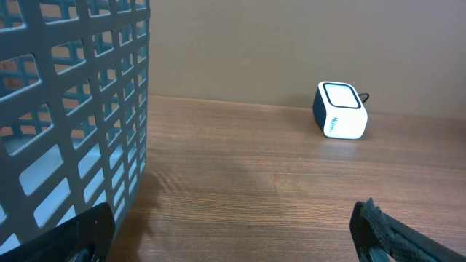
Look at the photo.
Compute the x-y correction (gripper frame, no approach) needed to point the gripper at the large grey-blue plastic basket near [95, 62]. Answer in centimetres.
8.4cm to the left and 4.7cm up.
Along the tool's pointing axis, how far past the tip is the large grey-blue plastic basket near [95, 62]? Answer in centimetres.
7.6cm.
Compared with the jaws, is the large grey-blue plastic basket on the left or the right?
Left.
